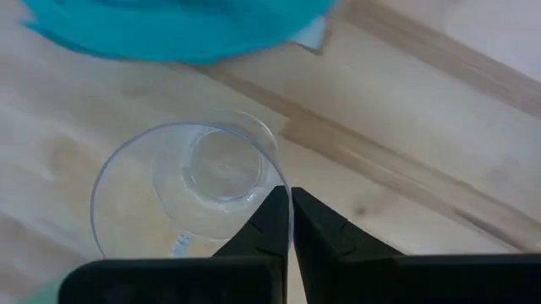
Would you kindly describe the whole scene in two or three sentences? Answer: The camera looks down at a clear, see-through cup that appears empty, over a pale wooden surface with darker brown bands. A bright teal object is partly visible at the top, and a paler green patch shows in the lower left corner. The black fingers of a gripper reach in from the bottom edge, overlapping the view of the cup's rim.
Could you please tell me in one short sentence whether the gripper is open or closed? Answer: The gripper looks closed or nearly closed, with its black fingers close together.
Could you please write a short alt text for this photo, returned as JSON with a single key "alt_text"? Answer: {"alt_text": "A clear, empty cup seen from above on a light wooden surface, with black gripper fingers at the bottom edge and a teal object at the top."}
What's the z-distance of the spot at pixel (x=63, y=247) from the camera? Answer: about 227mm
